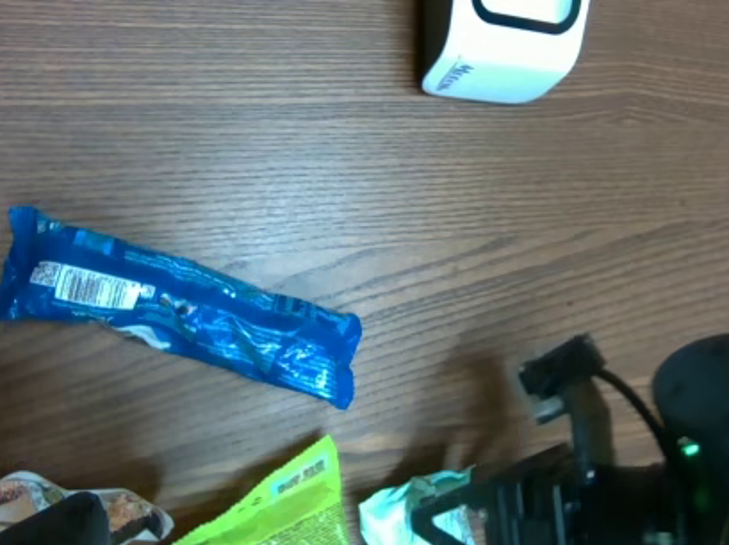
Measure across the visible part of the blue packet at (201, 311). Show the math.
Actual span ≈ 18.6 cm
Opposite edges: (6, 261), (353, 351)
Apparent span = √((353 − 6)² + (351 − 261)²) = 358 px
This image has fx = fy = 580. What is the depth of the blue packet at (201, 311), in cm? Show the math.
Depth = focal length × actual span / apparent span = 580 × 18.6 / 358 = 30.1 cm
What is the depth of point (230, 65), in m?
0.337
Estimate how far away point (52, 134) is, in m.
0.306
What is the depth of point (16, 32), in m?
0.298
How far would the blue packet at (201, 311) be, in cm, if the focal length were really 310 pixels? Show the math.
Depth = focal length × actual span / apparent span = 310 × 18.6 / 358 = 16.1 cm
